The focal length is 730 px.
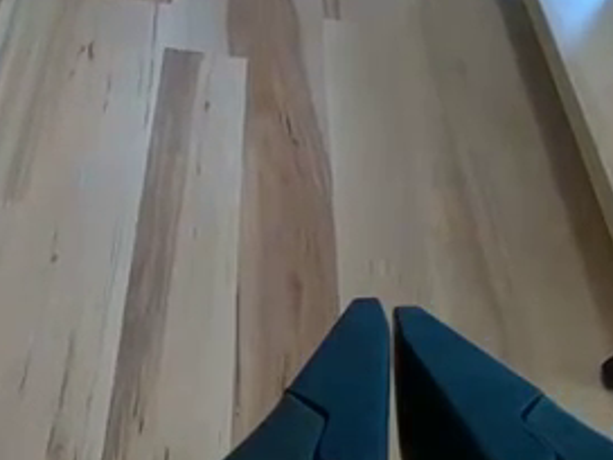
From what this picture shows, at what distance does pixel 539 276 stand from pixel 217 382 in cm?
16.1

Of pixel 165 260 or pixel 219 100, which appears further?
pixel 219 100

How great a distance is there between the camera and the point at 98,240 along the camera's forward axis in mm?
311

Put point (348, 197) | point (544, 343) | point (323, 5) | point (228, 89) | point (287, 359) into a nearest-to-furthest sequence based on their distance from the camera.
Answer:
point (287, 359) < point (544, 343) < point (348, 197) < point (228, 89) < point (323, 5)

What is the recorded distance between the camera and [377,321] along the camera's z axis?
96 millimetres

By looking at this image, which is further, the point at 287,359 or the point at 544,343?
the point at 544,343

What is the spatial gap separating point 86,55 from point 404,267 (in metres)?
0.196

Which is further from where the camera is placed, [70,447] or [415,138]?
[415,138]

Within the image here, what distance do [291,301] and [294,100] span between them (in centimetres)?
12.5

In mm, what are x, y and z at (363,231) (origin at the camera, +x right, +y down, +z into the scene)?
(27, 0, 342)

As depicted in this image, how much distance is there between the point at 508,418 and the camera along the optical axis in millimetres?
69

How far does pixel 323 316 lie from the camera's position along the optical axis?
309 millimetres

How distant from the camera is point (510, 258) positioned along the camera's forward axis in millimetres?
348

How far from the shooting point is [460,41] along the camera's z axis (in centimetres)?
45.0

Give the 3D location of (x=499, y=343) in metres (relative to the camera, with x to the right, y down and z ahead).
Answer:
(0.084, 0.049, 0.316)

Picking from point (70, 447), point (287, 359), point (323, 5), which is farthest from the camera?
point (323, 5)

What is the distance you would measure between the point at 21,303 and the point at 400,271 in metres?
0.158

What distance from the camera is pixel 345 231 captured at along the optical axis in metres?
0.340

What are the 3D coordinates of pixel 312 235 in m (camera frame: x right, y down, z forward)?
(0.003, 0.002, 0.334)

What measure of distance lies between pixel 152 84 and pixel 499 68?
8.20 inches

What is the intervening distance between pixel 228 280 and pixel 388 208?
0.292 ft

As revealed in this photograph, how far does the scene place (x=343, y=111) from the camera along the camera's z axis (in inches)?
15.33

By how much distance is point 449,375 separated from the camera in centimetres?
7.8
